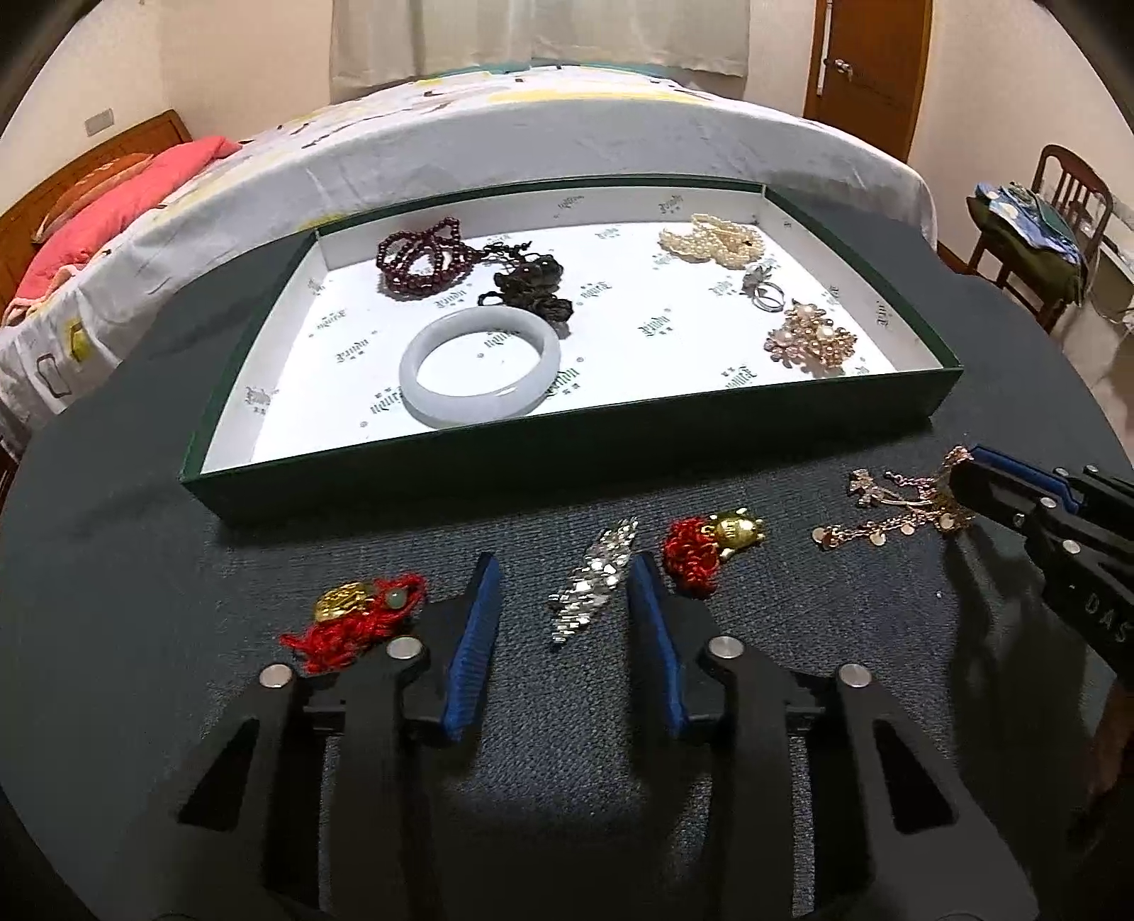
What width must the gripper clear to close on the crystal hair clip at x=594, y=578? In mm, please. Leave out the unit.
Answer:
14
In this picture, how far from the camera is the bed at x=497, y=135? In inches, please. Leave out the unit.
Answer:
14.0
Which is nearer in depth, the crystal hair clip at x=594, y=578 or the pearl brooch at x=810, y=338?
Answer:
crystal hair clip
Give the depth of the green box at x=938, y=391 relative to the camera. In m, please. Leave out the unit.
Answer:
0.145
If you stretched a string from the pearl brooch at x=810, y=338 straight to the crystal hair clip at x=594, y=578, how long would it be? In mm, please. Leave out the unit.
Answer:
147
